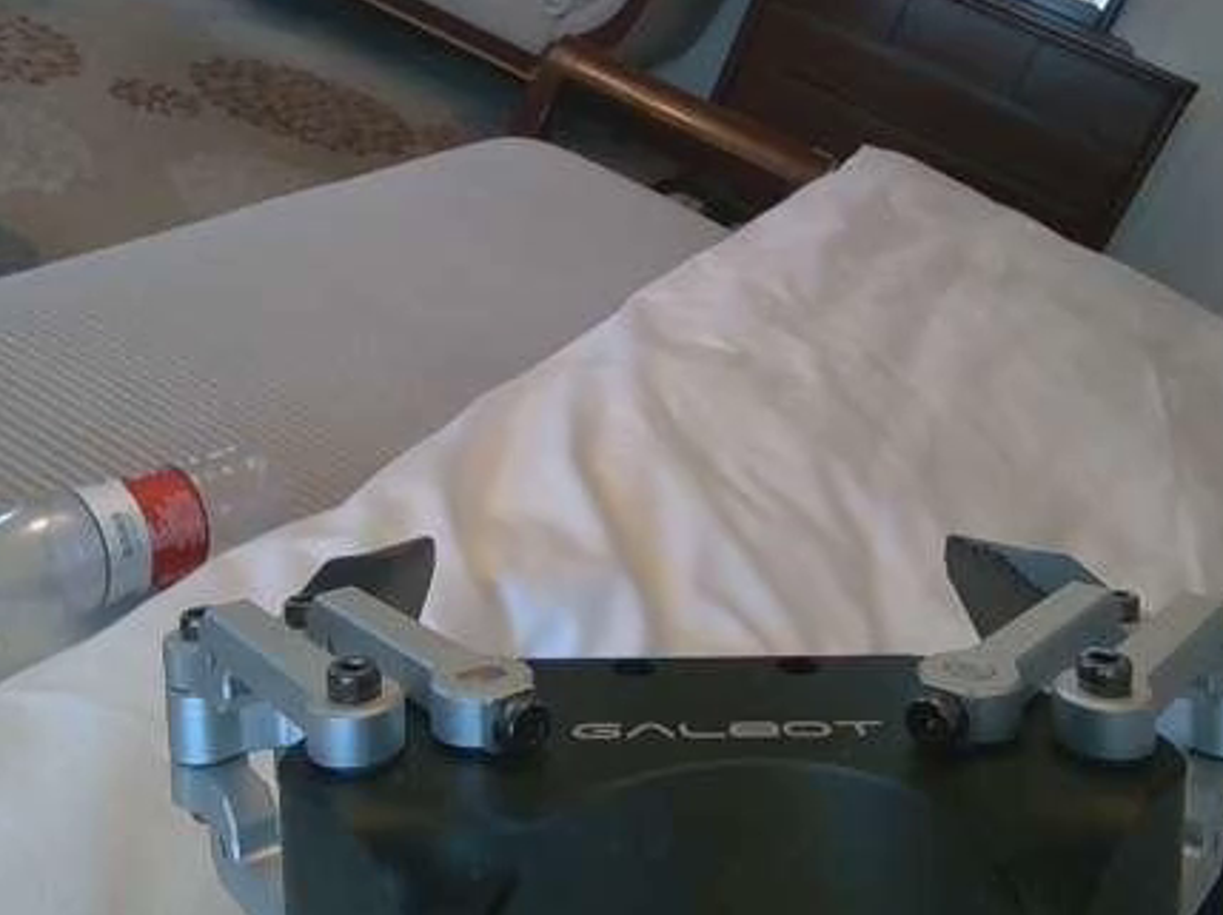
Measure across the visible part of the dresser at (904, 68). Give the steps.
Physical span ≈ 107.8 cm
Opposite edges: (754, 6), (1147, 168)
Apparent span = √((1147 - 754)² + (168 - 6)²) = 425 px
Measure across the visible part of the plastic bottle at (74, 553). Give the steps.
Physical span ≈ 6.3 cm
Opposite edges: (46, 496), (102, 608)
Apparent span = √((102 - 46)² + (608 - 496)²) = 125 px
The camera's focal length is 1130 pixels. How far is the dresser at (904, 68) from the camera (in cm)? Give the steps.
Depth = focal length × physical span / apparent span = 1130 × 107.8 / 425 = 286.6 cm
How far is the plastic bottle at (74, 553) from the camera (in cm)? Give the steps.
Depth = focal length × physical span / apparent span = 1130 × 6.3 / 125 = 57.0 cm
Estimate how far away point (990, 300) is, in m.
1.118
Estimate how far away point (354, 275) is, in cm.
105.9
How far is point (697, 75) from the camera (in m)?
3.297
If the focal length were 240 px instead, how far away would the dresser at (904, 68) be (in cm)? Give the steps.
Depth = focal length × physical span / apparent span = 240 × 107.8 / 425 = 60.9 cm
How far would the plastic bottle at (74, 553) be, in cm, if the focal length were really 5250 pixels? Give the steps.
Depth = focal length × physical span / apparent span = 5250 × 6.3 / 125 = 264.6 cm
